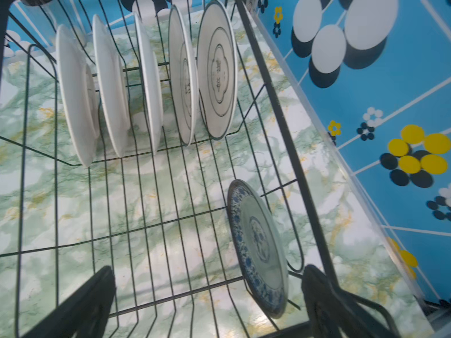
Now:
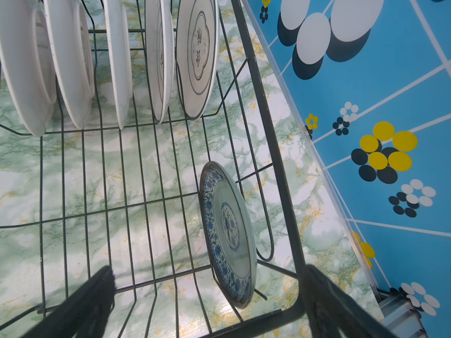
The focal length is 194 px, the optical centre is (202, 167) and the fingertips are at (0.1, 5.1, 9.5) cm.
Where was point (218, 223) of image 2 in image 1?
[247, 236]
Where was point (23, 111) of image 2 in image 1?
[78, 146]
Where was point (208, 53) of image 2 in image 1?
[228, 80]
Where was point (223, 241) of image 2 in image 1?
[254, 253]
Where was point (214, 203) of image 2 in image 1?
[242, 217]
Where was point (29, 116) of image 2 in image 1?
[82, 150]
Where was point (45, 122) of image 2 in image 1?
[92, 153]
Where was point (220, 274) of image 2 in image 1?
[253, 285]
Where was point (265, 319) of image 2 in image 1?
[300, 328]
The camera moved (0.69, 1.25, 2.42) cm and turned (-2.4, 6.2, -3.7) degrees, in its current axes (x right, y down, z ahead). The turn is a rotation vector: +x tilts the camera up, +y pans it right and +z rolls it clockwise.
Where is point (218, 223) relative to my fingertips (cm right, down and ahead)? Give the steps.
Match in image 1: (247, 236)
Lens distortion: small
Without the rotation = (247, 236) rotated by (2.4, -6.2, 3.7) degrees = (221, 228)
Shift in y = 228 − 223 = 5 px, too small to triangulate
Depth by eye ≈ 23.9 cm
Right of the camera ≈ 1.9 cm
Down from the camera ≈ 6.5 cm
Offset = (right, down, depth) − fingertips = (1.9, 6.5, 23.9) − (0.1, 5.1, 9.5) = (1.8, 1.4, 14.4) cm
Between the fingers? no
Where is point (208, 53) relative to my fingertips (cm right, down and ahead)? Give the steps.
Match in image 1: (228, 80)
Lens distortion: small
Without the rotation = (228, 80) rotated by (2.4, -6.2, 3.7) degrees = (213, 72)
Shift in y = 72 − 53 = 19 px
Pixels from centre = 72 − 167 = -95 px
Depth = (focal length × move down − pixels from centre × move ahead) / shift = (194 × 1.25 − (-95) × 2.42) / 19 = (242.5 − (-229.9)) / 19 = 472.4 / 19 = 24.9 cm
Right of the camera ≈ 0.7 cm
Down from the camera ≈ -13.7 cm
Offset = (right, down, depth) − fingertips = (0.7, -13.7, 24.9) − (0.1, 5.1, 9.5) = (0.6, -18.8, 15.4) cm
Between the fingers? no
